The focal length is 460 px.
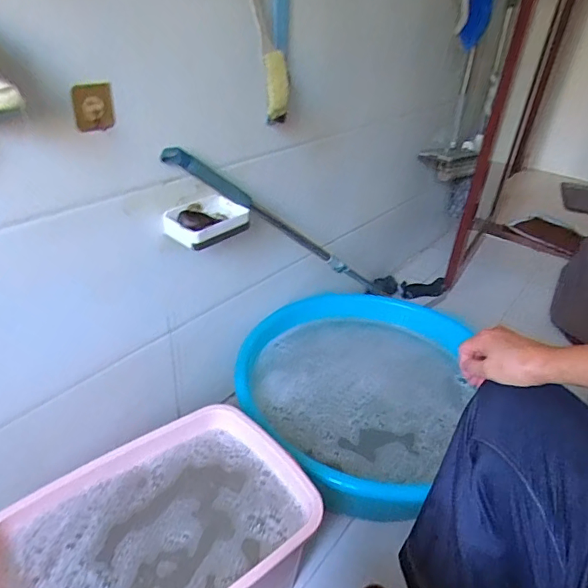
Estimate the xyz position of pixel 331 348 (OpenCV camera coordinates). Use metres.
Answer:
(0.092, 0.135, 1.145)

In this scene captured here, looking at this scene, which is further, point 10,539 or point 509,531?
point 10,539

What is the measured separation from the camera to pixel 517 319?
66.72 inches

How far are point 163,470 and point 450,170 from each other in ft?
4.656

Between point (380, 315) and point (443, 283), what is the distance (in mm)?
519

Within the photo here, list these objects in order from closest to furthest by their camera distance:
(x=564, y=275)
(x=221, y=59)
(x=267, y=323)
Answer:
(x=221, y=59), (x=267, y=323), (x=564, y=275)

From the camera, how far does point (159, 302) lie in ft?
2.801

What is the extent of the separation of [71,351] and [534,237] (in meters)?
2.032

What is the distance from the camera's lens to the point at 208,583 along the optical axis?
24.61 inches

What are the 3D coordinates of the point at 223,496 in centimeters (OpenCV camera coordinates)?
(-11.3, 32.1, 73.1)

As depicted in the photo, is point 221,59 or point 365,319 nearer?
point 221,59

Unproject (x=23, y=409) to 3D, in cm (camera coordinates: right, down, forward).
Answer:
(-46.8, 19.9, 79.7)

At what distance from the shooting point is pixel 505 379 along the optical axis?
545 mm

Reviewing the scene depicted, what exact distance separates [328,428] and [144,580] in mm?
430

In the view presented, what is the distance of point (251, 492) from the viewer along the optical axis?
73.9 centimetres

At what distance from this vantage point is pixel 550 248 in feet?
6.806

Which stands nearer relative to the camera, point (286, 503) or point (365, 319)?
point (286, 503)

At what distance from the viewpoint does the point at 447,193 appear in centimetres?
182.5

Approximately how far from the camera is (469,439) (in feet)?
1.846

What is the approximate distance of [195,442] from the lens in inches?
31.62

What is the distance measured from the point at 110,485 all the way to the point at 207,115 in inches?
28.33

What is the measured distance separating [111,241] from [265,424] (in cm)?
44.8

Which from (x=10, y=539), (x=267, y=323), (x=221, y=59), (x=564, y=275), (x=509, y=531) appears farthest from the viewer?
(x=564, y=275)
